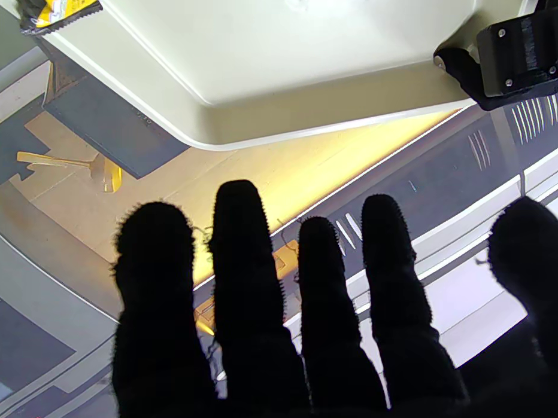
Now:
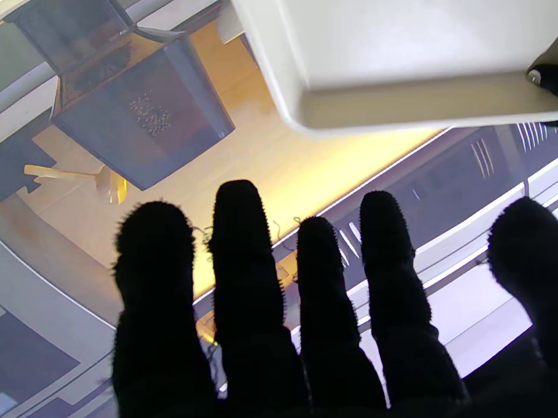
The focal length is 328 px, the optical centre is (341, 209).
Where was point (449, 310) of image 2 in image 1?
[446, 300]
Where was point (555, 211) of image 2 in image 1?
[551, 204]
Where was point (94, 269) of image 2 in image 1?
[90, 258]
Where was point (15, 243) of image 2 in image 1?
[9, 231]
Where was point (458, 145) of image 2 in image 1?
[455, 136]
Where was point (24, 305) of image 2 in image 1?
[18, 294]
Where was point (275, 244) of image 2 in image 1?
[273, 235]
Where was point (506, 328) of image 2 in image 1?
[503, 317]
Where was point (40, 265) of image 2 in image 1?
[34, 254]
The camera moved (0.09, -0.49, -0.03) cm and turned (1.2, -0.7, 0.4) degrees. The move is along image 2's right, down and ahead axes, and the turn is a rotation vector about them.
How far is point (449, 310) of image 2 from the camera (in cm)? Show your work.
Same point in image 1: (446, 300)
Lens distortion: small
Corrected for the turn = (446, 300) rotated by (-1.2, 0.7, -0.4) degrees = (452, 307)
Parallax in x = 452 − 449 = 3 px, too small to triangulate
Depth ≈ 67.8 cm
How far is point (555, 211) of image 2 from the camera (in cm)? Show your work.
Same point in image 1: (551, 204)
Lens distortion: small
Corrected for the turn = (551, 204) rotated by (-1.2, 0.7, -0.4) degrees = (557, 209)
Parallax in x = 557 − 555 = 2 px, too small to triangulate
Depth ≈ 75.7 cm
